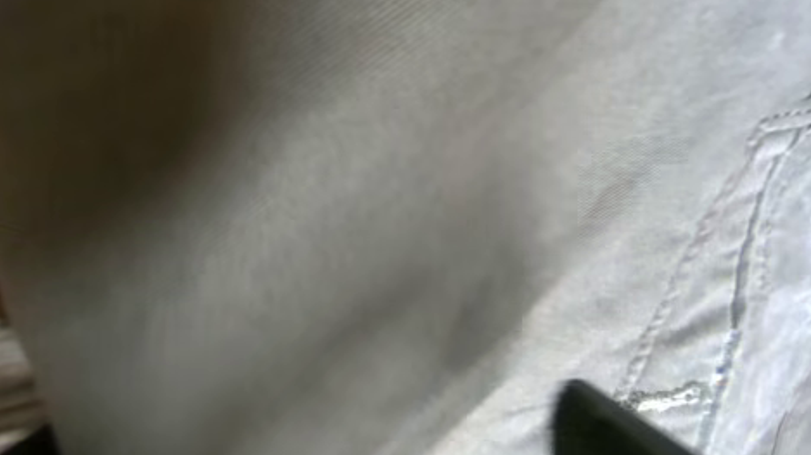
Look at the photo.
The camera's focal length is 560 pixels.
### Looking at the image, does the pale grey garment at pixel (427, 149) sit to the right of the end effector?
Yep.

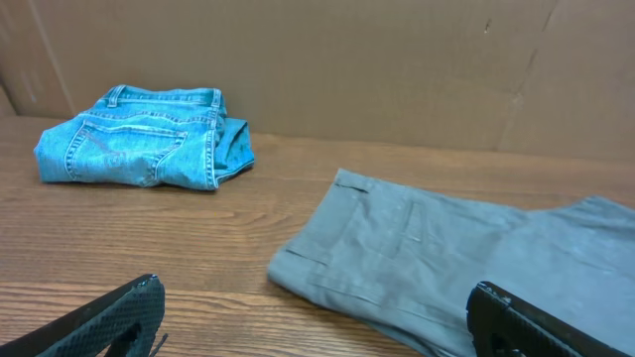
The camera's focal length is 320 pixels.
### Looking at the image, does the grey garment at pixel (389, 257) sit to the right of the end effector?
Yep.

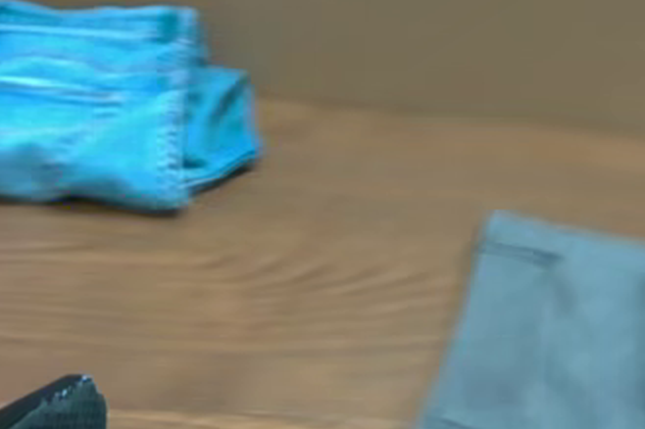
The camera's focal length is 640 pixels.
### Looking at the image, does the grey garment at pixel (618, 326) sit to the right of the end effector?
Yep.

